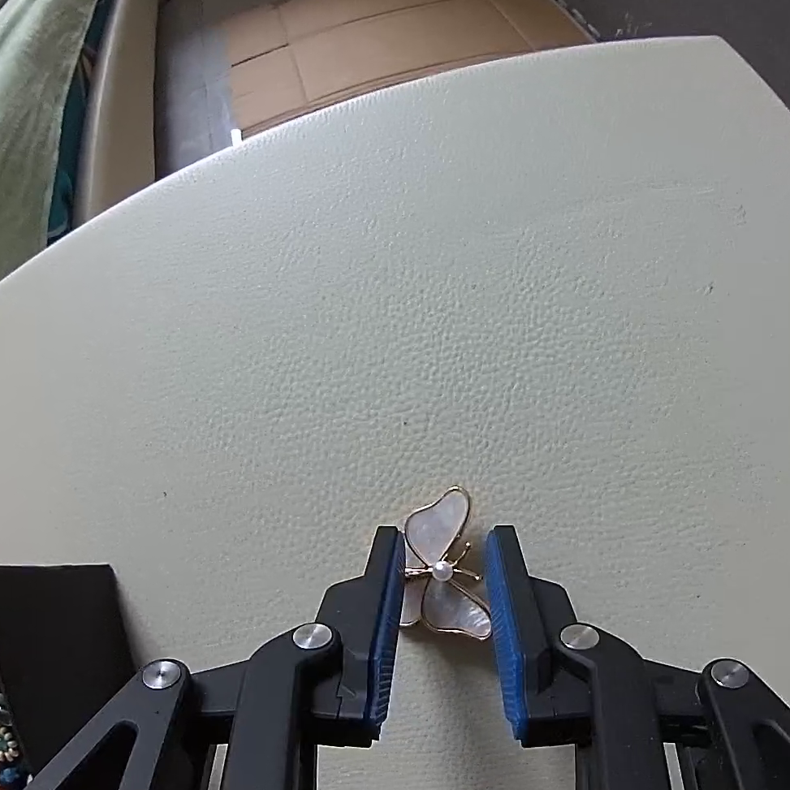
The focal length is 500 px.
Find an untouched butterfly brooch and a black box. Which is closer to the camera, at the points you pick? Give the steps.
Untouched butterfly brooch: at (439, 600), depth ≈ 12.5 cm
Black box: at (56, 633), depth ≈ 9.6 cm
Compare the depths: 9.6 < 12.5
Closer: black box
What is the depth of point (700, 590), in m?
0.12
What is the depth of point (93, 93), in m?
0.44
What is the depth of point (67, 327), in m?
0.15
